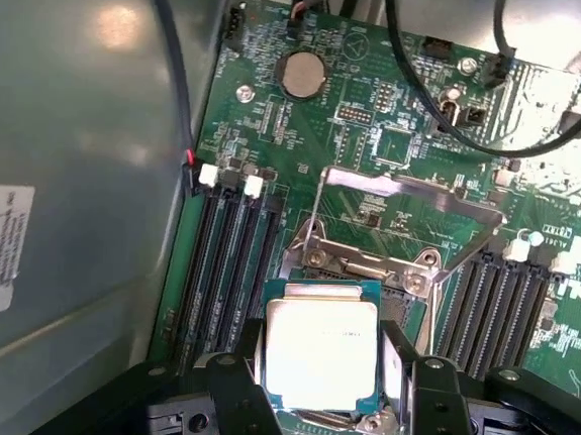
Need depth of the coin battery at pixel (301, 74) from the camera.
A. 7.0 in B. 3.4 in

A

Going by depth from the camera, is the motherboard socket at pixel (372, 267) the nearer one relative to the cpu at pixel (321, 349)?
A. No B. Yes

A

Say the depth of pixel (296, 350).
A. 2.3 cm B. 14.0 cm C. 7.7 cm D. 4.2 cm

B

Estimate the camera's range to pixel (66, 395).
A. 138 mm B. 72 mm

A

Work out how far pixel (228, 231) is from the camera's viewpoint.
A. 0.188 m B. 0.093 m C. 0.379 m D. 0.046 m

A

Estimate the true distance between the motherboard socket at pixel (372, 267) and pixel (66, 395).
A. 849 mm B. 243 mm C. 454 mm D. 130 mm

D

